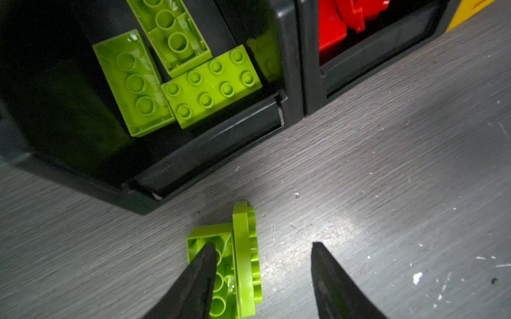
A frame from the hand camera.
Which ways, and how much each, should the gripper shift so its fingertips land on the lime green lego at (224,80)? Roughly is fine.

left 0.02 meters, then up 0.07 meters, then forward 0.07 meters

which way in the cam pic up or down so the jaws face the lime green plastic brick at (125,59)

up

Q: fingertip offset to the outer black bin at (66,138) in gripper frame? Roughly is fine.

left 0.09 meters, then up 0.06 meters, then forward 0.01 meters

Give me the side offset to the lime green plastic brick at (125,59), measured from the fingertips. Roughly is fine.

left 0.09 meters

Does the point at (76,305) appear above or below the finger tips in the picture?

below

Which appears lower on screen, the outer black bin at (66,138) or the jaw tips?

the jaw tips

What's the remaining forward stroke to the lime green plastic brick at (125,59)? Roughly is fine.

~0.08 meters

